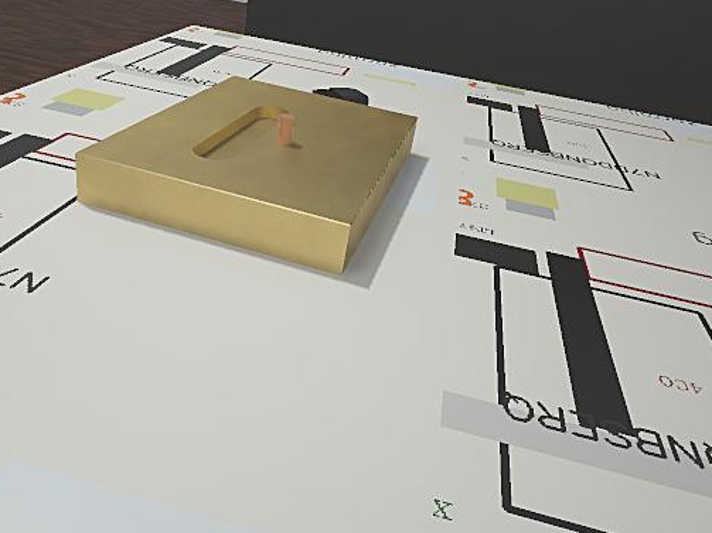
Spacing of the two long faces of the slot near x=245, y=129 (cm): 1.9
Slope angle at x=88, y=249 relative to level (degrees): 0
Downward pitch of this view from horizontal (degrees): 30
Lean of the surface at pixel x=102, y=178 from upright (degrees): 0
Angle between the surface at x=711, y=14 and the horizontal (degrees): 90
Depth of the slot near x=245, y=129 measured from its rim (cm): 0.7
